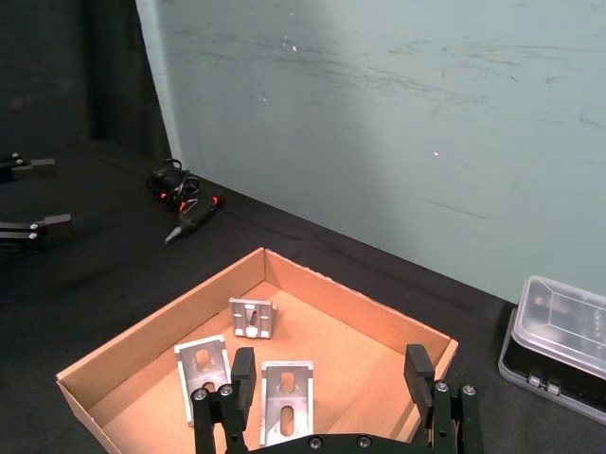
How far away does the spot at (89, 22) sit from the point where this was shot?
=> 79.9cm
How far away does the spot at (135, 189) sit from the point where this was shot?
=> 57.2cm
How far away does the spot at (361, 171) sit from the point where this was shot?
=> 75.5cm
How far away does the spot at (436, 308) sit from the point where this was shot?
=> 36.9cm
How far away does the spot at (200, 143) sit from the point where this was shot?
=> 106.8cm
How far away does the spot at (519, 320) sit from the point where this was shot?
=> 28.9cm
